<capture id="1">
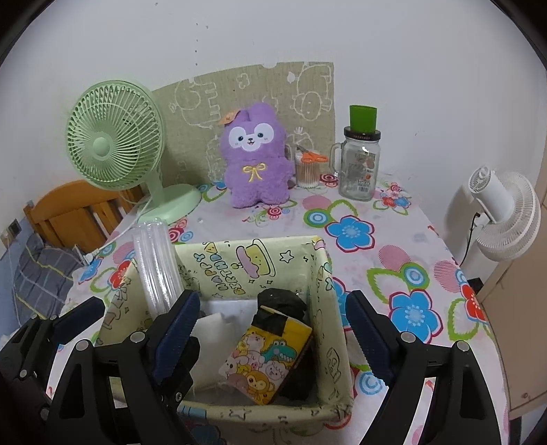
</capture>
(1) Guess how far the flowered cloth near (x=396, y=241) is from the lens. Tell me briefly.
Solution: The camera is 307 mm from the flowered cloth near (x=396, y=241).
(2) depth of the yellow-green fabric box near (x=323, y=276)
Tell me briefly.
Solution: The yellow-green fabric box near (x=323, y=276) sits about 158 mm away.
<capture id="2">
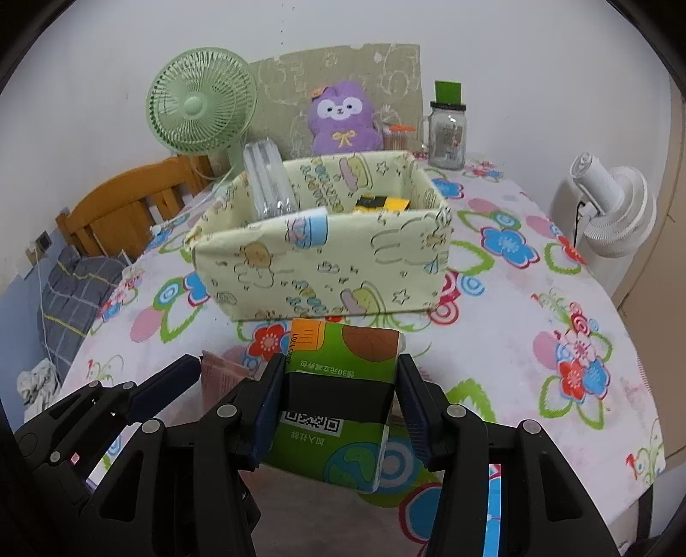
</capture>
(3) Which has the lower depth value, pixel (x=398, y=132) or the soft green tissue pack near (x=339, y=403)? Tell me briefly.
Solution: The soft green tissue pack near (x=339, y=403), by the look of it.
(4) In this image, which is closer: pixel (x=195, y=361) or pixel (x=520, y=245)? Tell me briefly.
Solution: Looks like pixel (x=195, y=361).
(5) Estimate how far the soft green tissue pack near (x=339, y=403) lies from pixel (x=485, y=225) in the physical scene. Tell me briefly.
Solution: That's roughly 315 mm.
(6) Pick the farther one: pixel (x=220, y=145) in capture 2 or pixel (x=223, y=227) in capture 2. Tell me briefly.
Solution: Pixel (x=220, y=145) in capture 2 is the farther one.
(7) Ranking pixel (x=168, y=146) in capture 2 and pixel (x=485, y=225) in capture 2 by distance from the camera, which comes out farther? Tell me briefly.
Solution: Pixel (x=168, y=146) in capture 2 is farther.
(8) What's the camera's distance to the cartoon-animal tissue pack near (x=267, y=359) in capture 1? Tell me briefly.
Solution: About 139 mm from the camera.
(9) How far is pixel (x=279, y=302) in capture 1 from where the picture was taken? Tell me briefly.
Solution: It's about 194 mm away.
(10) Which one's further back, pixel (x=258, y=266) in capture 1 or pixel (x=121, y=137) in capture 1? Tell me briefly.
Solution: It's pixel (x=121, y=137) in capture 1.
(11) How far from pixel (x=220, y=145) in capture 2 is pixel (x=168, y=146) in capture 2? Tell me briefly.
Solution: Straight line: 112 mm.
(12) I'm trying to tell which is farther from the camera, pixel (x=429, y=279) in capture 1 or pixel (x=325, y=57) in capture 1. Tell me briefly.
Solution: Pixel (x=325, y=57) in capture 1, I'd say.
